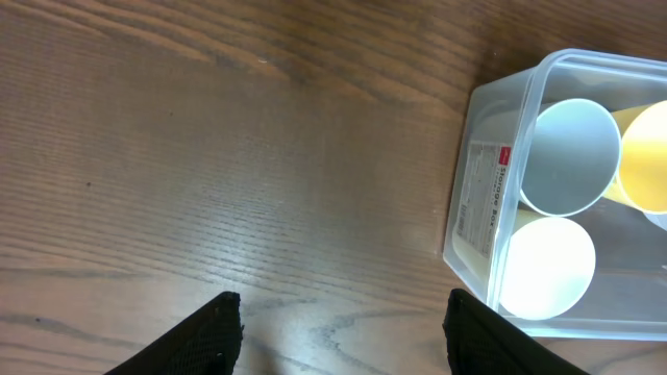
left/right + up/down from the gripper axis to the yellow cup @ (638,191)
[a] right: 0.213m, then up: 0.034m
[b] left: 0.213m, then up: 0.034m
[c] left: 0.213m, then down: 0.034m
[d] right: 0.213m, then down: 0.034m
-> d
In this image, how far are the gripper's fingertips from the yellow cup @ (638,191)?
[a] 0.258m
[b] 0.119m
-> a
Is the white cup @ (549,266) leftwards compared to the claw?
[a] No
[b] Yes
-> a
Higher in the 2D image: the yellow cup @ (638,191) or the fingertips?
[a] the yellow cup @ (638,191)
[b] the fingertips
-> a
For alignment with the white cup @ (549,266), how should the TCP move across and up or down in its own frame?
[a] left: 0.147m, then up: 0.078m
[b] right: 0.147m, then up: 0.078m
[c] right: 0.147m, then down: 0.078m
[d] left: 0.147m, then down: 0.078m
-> c
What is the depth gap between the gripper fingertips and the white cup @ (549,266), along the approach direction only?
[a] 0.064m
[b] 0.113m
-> b
